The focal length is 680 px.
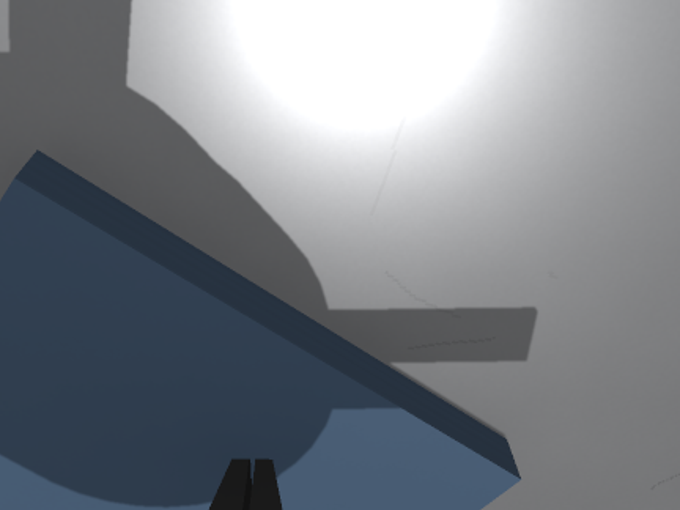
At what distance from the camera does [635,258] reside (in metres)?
0.11

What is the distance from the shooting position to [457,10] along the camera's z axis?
89 millimetres

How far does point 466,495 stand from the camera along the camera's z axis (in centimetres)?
12.6

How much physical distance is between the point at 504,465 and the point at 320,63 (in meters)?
0.08

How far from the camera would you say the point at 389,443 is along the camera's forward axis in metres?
0.12

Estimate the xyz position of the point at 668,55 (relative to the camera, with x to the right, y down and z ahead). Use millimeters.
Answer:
(45, -27, 94)

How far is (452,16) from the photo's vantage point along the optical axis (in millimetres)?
89

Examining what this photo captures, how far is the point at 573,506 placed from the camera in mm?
144

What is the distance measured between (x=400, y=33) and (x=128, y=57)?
37 millimetres

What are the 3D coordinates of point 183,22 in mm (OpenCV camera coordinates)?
(-21, -30, 87)

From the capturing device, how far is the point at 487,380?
0.12 meters

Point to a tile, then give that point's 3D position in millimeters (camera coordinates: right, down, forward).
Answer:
[131,428], at (-35, 29, 112)

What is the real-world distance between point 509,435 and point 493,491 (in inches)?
0.45

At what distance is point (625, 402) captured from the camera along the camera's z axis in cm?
12.9
